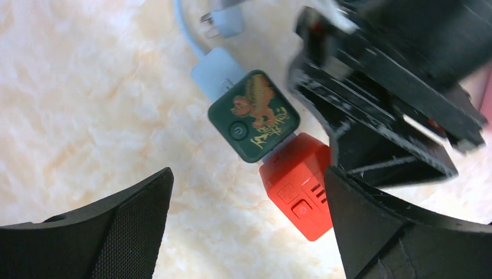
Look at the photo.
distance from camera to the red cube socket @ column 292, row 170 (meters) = 0.193
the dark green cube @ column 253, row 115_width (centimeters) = 5.5
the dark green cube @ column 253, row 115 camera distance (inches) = 7.7
